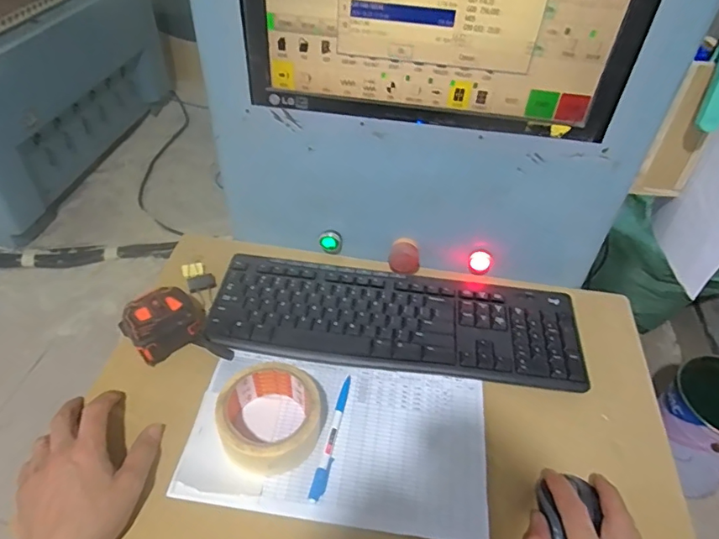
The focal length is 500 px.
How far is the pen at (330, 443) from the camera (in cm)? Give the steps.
Opposite edges: (349, 375), (313, 502)
Physical size across the line of sight ≈ 13.3 cm
Size in the image = √((349 − 313)² + (502 − 375)²) = 132 px
Distance = focal length × physical size / size in the image = 500 × 13.3 / 132 = 50.4 cm
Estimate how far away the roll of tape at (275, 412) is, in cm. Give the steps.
Opposite edges: (269, 362), (269, 475)
Physical size across the line of sight ≈ 11.1 cm
Size in the image = 475 − 362 = 113 px
Distance = focal length × physical size / size in the image = 500 × 11.1 / 113 = 49.1 cm
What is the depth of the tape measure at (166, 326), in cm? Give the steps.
Opposite edges: (130, 341), (196, 299)
Physical size across the line of sight ≈ 8.9 cm
Size in the image = √((196 − 130)² + (341 − 299)²) = 78 px
Distance = focal length × physical size / size in the image = 500 × 8.9 / 78 = 57.1 cm
